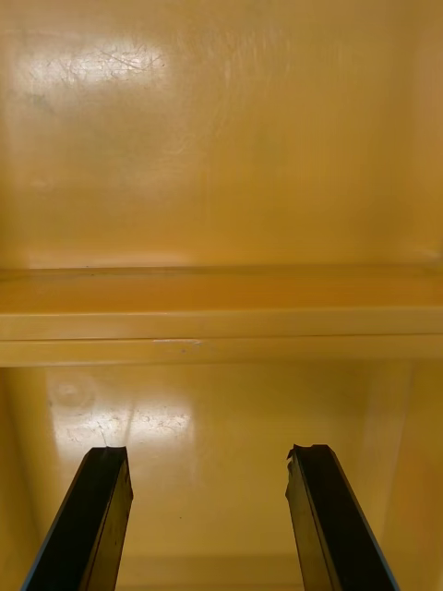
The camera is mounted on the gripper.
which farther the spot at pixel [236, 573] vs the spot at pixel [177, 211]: spot at pixel [236, 573]
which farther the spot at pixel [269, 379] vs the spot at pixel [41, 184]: spot at pixel [269, 379]
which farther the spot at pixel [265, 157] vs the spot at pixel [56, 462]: spot at pixel [56, 462]
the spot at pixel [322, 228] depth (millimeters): 231
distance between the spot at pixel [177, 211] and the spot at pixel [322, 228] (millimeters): 92
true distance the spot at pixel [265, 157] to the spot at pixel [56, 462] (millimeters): 278
